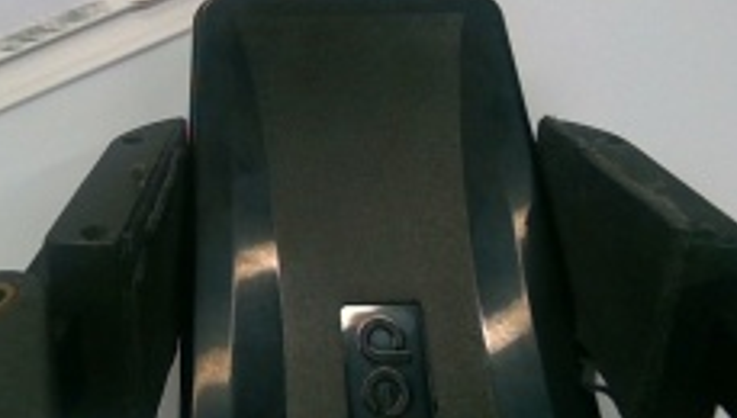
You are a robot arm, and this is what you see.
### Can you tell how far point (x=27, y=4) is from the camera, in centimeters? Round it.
15 centimeters

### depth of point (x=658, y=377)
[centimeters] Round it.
7 centimeters

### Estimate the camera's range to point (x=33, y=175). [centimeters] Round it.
12 centimeters

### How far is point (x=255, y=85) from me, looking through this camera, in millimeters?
92 millimeters

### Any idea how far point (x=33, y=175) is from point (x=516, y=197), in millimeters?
88 millimeters

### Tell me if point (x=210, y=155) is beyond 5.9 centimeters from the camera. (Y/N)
Y

